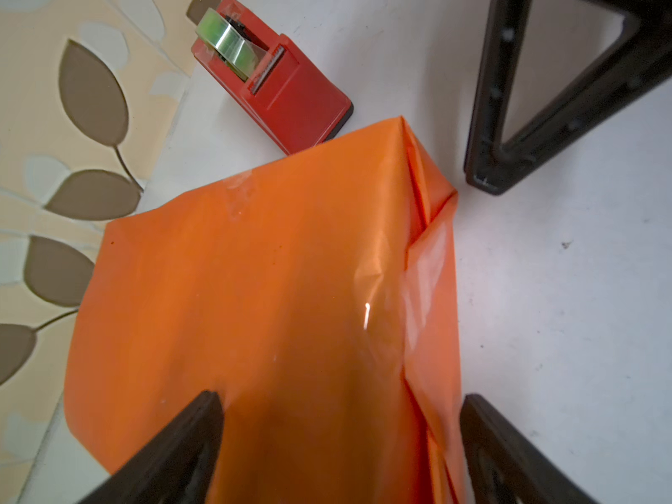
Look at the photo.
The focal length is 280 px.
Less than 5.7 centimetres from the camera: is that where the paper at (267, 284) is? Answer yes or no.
no
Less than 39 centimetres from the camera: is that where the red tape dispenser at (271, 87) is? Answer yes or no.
yes
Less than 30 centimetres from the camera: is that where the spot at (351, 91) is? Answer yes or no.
yes
